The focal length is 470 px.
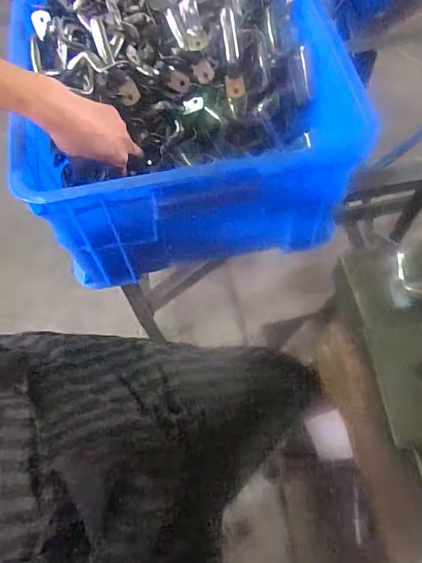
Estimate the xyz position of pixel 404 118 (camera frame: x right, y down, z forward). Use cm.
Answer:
(75.3, -63.6, 173.0)

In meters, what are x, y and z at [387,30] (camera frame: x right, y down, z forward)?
(0.368, -0.522, 0.901)

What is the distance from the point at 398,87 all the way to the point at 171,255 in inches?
58.32

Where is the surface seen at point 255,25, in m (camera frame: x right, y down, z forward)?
(0.055, -0.315, 0.535)

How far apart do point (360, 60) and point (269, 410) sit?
1.959 ft

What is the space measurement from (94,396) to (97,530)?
10.3cm

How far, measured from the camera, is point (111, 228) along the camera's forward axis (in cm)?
47.2

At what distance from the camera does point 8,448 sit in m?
0.366

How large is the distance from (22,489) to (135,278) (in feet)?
0.860

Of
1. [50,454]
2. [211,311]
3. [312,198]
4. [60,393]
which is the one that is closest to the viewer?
[50,454]

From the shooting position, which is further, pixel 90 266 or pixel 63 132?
pixel 90 266

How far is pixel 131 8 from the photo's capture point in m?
0.536

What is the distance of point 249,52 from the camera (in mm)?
553

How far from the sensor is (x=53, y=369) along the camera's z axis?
1.478ft

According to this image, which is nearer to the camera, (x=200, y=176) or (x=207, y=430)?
(x=200, y=176)

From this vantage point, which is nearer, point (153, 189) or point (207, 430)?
point (153, 189)

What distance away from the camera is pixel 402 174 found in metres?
0.657

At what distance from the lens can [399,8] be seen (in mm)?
851

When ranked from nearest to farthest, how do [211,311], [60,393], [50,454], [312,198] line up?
[50,454] < [60,393] < [312,198] < [211,311]

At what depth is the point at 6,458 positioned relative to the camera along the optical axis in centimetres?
36.2

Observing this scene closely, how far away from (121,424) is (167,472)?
0.076 m

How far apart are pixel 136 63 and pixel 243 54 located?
13.7 cm

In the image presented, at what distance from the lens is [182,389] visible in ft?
1.731
